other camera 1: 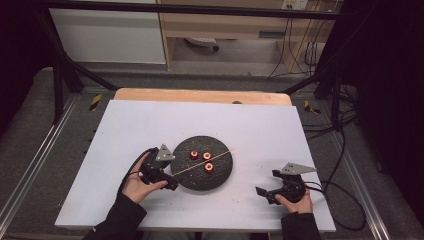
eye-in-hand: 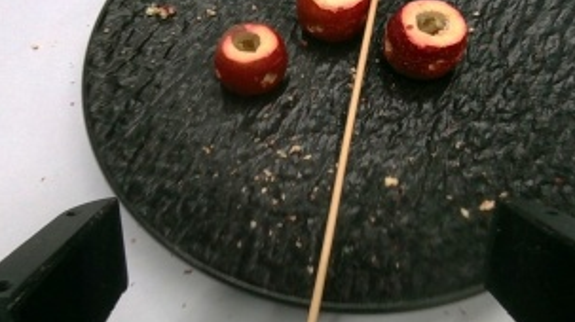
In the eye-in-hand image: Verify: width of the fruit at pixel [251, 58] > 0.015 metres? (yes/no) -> yes
